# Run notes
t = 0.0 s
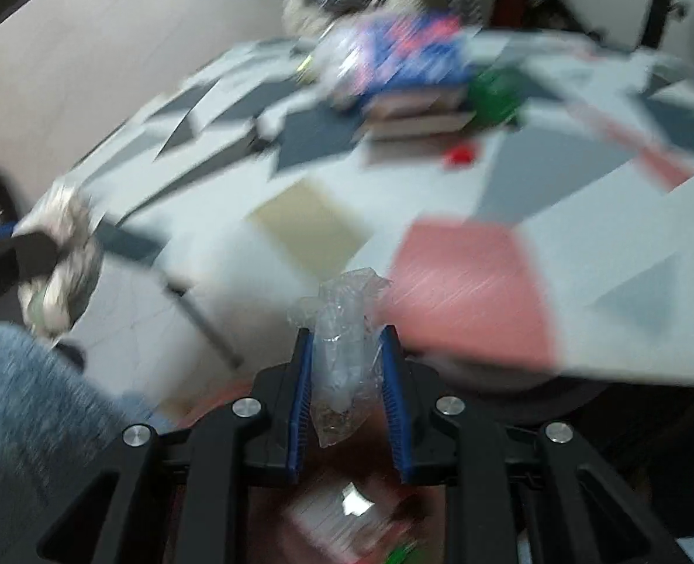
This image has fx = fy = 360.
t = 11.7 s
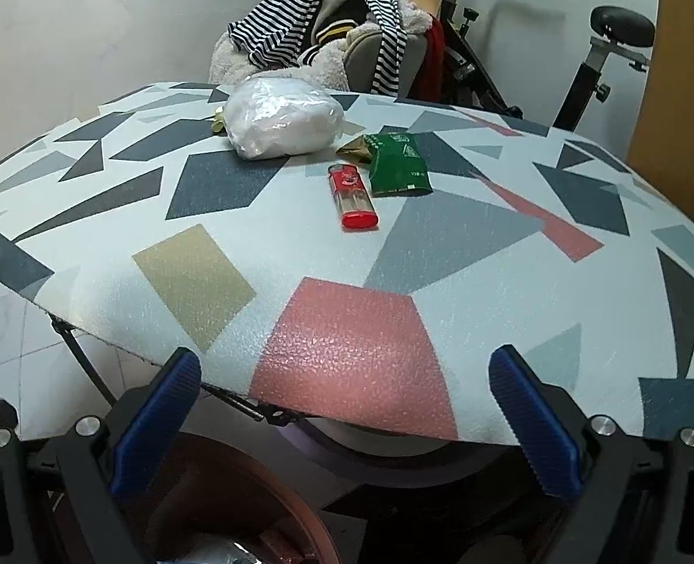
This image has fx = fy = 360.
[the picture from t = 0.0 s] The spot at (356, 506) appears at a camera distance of 41.9 cm.
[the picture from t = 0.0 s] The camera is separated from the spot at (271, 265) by 19.1 cm.
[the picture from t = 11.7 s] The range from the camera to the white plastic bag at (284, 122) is 27.3 cm.
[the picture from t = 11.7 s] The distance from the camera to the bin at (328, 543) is 20.3 cm.
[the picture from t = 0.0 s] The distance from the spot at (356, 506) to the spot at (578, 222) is 43.7 cm.
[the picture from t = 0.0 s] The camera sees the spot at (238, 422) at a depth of 7.3 cm.
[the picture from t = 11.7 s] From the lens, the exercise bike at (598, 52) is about 63.6 cm away.
